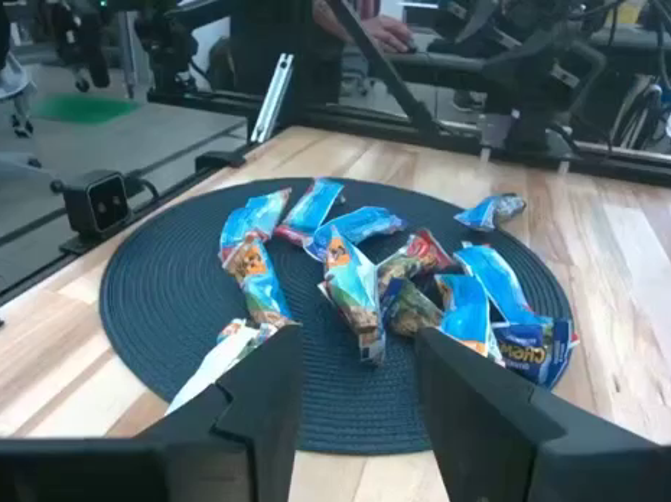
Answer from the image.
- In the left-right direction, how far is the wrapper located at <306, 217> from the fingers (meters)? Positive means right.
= -0.020
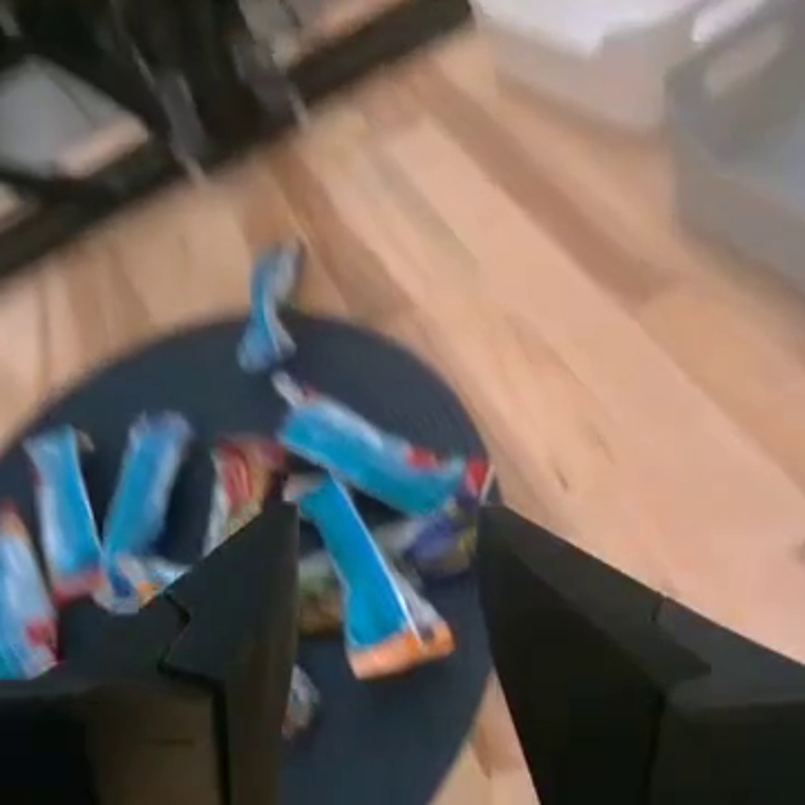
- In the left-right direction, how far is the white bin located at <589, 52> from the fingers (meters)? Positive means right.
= 0.157
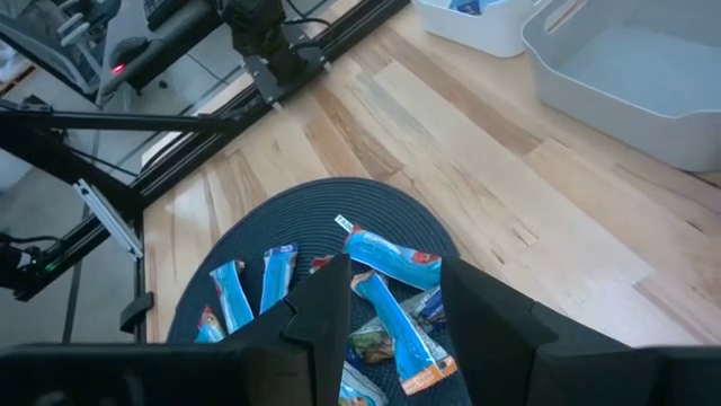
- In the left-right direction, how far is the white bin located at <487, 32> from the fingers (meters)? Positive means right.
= 0.137
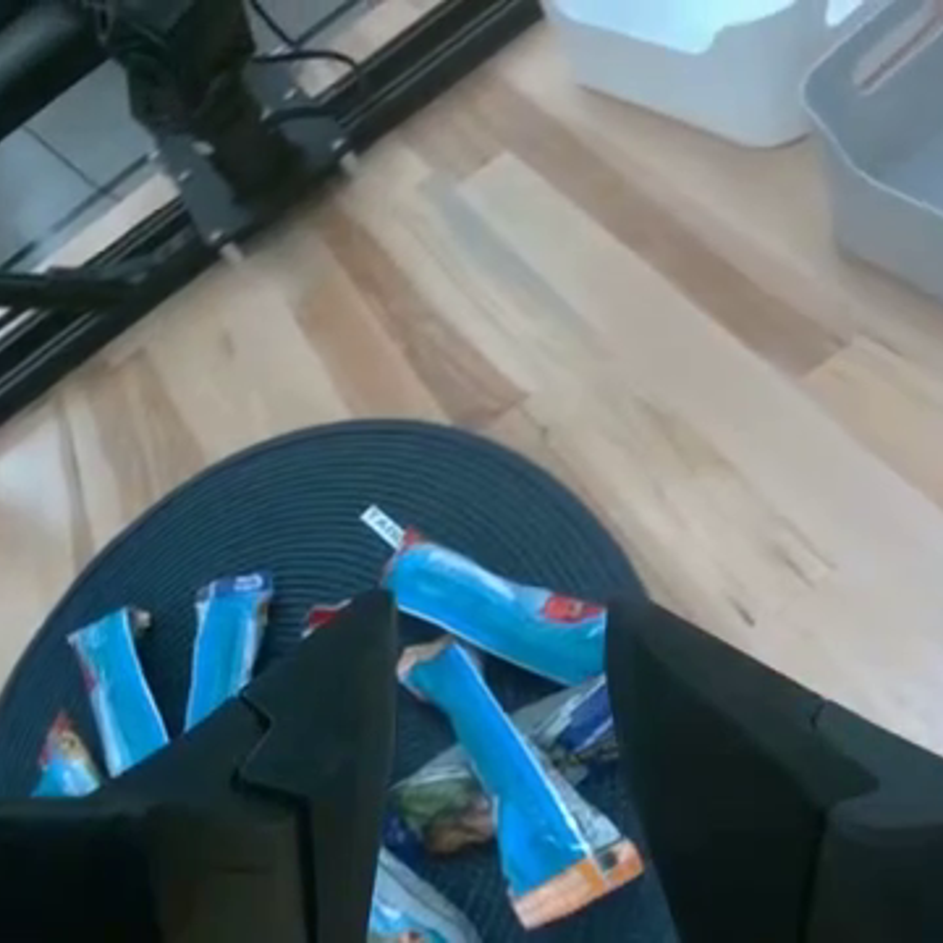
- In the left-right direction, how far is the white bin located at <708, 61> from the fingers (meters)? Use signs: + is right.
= 0.132
